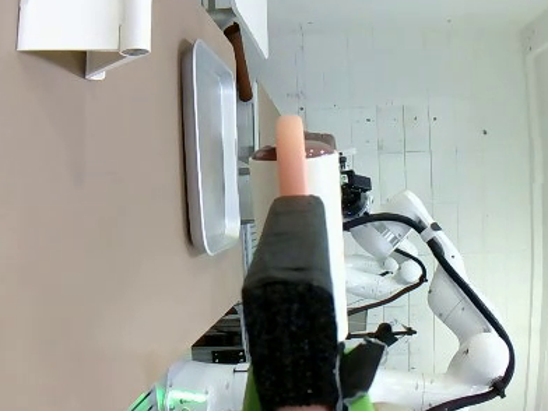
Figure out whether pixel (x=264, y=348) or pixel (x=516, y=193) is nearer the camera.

Pixel (x=264, y=348).

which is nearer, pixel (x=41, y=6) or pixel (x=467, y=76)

Pixel (x=41, y=6).

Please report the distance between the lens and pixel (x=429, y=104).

Around 4.13 m.

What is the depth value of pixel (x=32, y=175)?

Around 0.38 m.

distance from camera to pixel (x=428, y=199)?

Around 4.12 m.

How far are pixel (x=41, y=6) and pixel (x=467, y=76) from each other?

Around 4.26 m.

